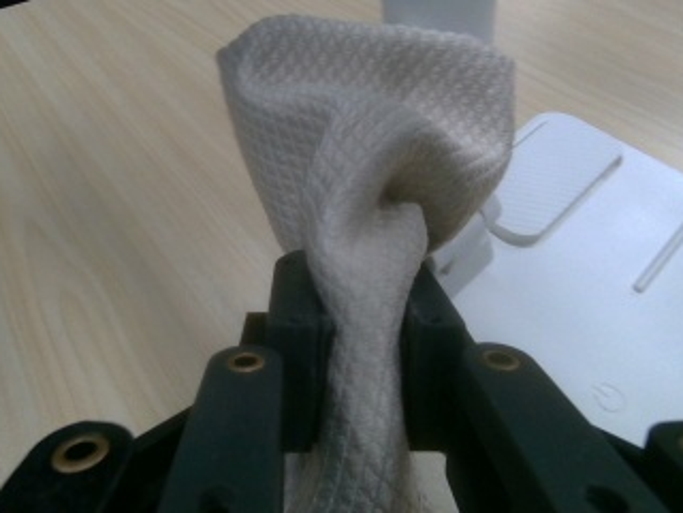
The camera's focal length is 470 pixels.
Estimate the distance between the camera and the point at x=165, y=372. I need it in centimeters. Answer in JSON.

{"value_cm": 16.9}

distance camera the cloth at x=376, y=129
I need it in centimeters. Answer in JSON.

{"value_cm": 8.4}

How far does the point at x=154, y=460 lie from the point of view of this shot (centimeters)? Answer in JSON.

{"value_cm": 6.1}

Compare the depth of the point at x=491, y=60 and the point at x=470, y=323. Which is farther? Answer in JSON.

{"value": "point at x=470, y=323"}

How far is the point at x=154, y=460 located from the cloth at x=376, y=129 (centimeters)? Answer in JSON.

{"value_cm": 6.4}

